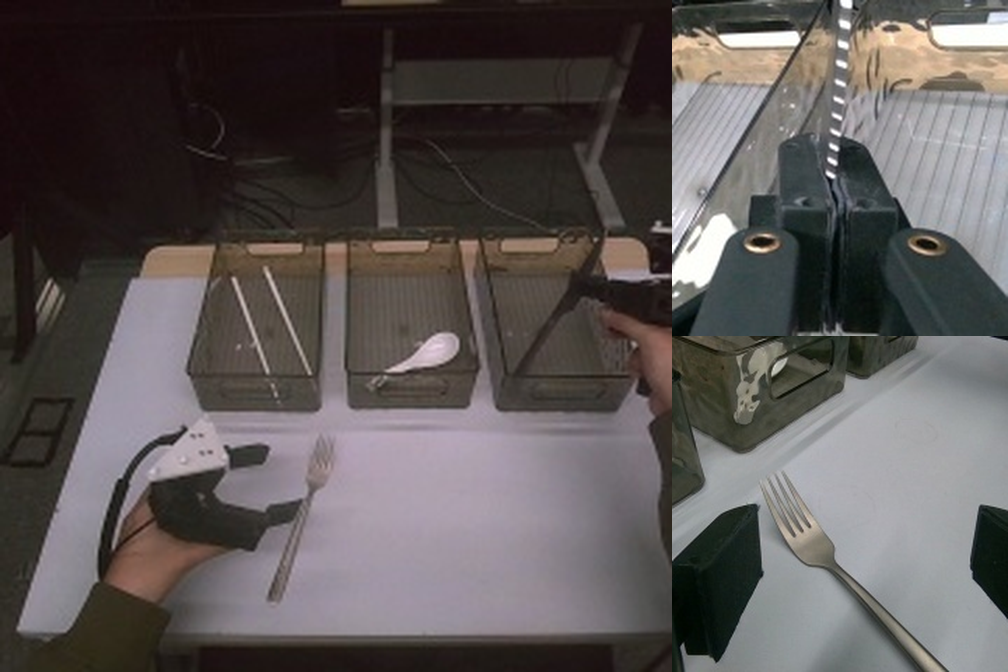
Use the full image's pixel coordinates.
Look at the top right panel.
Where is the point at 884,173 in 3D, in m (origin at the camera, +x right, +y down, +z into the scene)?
(0.027, 0.003, 0.295)

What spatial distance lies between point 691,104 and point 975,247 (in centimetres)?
26.8

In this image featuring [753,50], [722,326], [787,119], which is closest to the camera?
[722,326]

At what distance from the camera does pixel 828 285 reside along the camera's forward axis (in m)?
0.084

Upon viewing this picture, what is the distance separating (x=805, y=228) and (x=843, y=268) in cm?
1.0

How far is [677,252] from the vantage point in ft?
0.667

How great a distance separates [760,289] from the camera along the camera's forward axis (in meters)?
0.061

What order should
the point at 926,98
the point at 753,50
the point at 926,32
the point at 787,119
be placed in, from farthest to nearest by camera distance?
the point at 753,50 > the point at 926,98 > the point at 926,32 > the point at 787,119

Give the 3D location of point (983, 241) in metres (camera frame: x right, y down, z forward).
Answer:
(0.074, 0.038, 0.254)

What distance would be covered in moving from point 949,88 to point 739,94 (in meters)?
0.173

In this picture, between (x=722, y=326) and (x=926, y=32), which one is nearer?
(x=722, y=326)

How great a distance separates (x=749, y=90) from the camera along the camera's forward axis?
0.384 metres

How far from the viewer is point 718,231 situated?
227mm

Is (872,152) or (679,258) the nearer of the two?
(679,258)

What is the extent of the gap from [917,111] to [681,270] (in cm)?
19.2

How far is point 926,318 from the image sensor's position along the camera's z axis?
0.061 metres

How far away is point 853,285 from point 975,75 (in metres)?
0.258

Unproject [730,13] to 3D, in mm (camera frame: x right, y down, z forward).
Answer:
(-88, -125, 348)

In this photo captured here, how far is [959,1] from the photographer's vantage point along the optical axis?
0.886ft

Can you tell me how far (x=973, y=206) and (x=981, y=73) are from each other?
0.094 m

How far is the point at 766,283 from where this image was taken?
0.062 meters

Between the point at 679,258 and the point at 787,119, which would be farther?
the point at 787,119

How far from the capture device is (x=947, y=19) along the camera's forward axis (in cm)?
30.0
